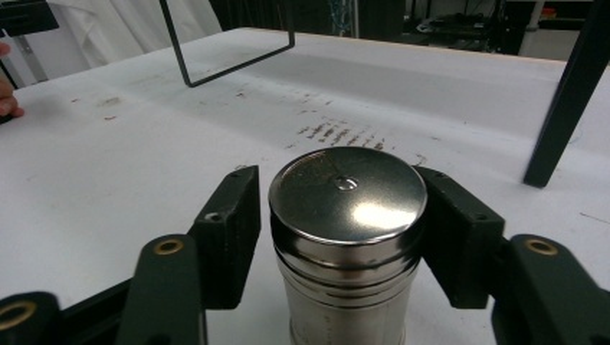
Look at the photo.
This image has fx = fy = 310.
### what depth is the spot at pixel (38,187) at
Somewhere near 9.1 inches.

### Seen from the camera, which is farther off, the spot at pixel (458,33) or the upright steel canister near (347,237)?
Farther: the spot at pixel (458,33)

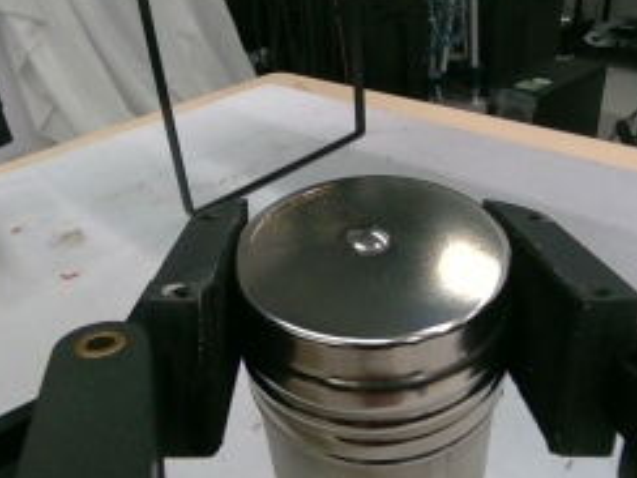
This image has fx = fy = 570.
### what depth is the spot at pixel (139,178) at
Somewhere near 19.6 inches.

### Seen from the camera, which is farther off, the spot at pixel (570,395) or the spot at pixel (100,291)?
Farther: the spot at pixel (100,291)

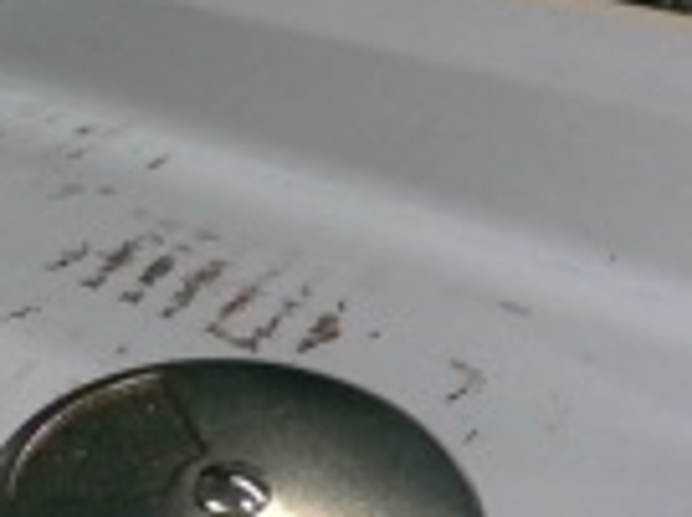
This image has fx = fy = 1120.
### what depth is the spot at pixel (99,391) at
Somewhere near 3.9 inches.

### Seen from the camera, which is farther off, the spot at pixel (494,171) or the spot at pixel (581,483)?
Farther: the spot at pixel (494,171)

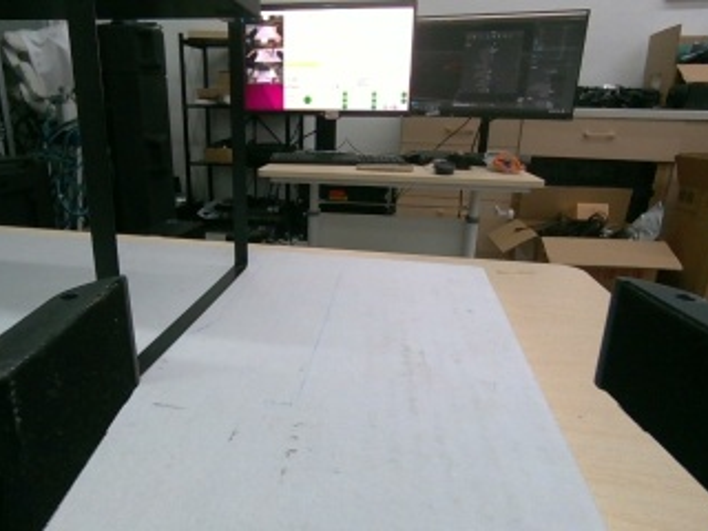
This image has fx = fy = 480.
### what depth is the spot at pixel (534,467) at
Somewhere near 7.8 inches.

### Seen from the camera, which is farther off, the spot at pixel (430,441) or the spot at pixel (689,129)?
Farther: the spot at pixel (689,129)

